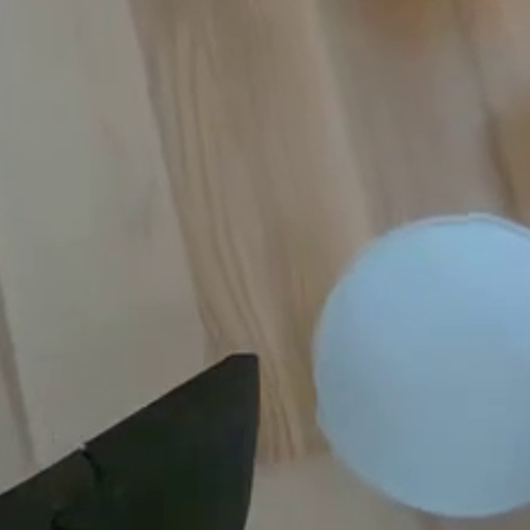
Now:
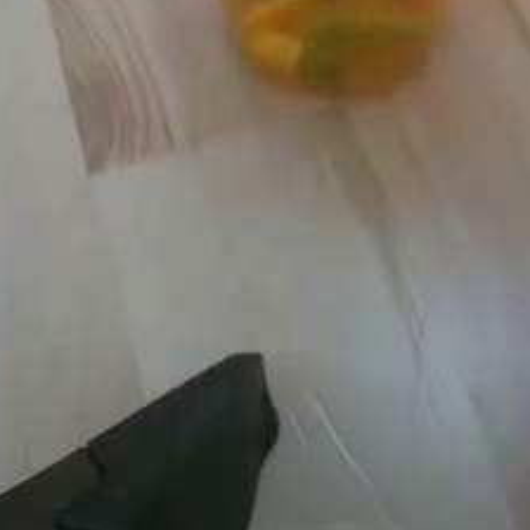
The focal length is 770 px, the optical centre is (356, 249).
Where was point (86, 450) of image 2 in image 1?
on the gripper
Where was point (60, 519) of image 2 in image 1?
on the gripper
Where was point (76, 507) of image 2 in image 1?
on the gripper
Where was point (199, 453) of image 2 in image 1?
on the gripper
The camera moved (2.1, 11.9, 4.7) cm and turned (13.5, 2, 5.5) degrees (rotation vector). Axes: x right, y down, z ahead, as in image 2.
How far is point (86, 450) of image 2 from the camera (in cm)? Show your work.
Same point in image 1: it moves with the camera, so can't triangulate
Estimated depth ~ 7.4 cm
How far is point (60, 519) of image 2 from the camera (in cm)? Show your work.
Same point in image 1: it moves with the camera, so can't triangulate
Estimated depth ~ 6.0 cm
